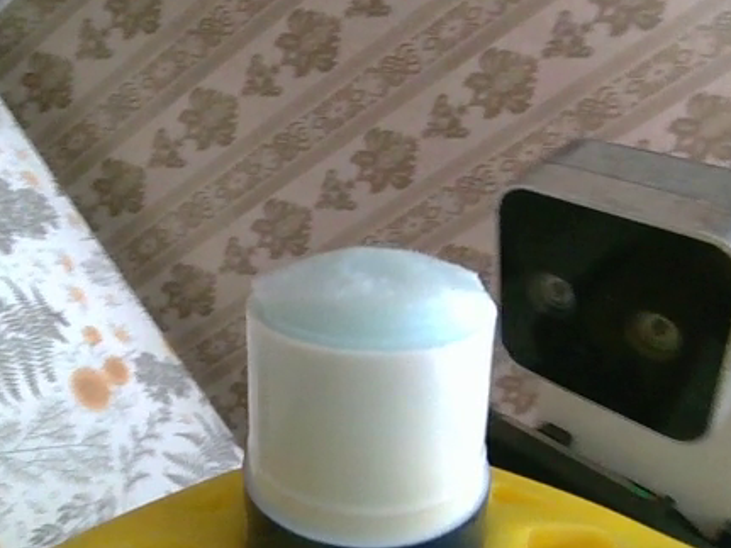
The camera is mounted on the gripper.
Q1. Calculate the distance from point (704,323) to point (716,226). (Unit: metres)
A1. 0.016 meters

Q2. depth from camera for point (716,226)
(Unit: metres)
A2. 0.098 meters

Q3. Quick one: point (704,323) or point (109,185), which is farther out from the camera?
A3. Point (109,185)

